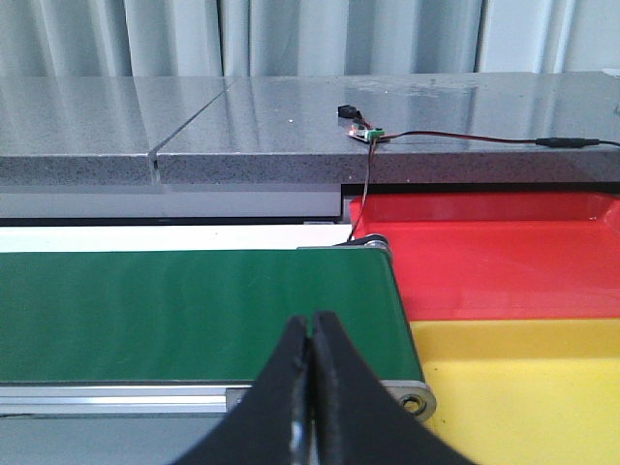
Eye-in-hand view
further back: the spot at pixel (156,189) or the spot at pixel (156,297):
The spot at pixel (156,189).
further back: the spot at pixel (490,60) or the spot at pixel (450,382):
The spot at pixel (490,60).
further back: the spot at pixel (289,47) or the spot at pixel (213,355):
The spot at pixel (289,47).
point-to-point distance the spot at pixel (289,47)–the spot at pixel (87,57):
0.493 m.
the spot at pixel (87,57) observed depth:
1.175 m.
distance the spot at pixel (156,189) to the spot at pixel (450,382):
0.412 m.
